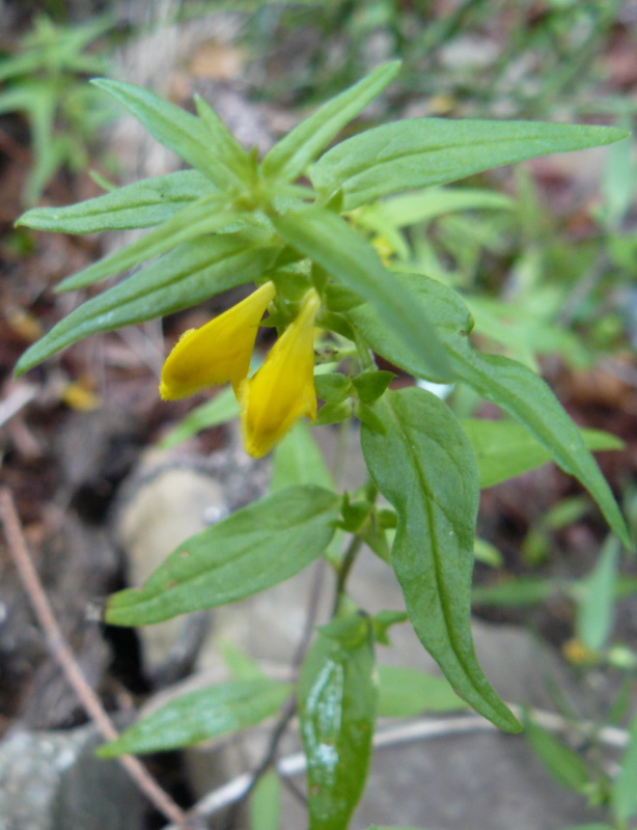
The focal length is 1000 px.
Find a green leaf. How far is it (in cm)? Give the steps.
Location: (433, 533)
Endpoints: (405, 390), (495, 723)
Apparent span = √((495 − 405)² + (723 − 390)²) = 345 px
True span ≈ 3.3 cm
Distance = focal length × true span ÷ apparent span = 1000 × 3.3 ÷ 345 = 9.6 cm
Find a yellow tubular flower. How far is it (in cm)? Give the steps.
Location: (281, 384)
Endpoints: (254, 457), (316, 295)
Apparent span = √((316 − 254)² + (457 − 295)²) = 173 px
True span ≈ 1.6 cm
Distance = focal length × true span ÷ apparent span = 1000 × 1.6 ÷ 173 = 9.2 cm
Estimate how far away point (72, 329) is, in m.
0.085
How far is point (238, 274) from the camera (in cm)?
8.9
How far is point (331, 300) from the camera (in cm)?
9.6
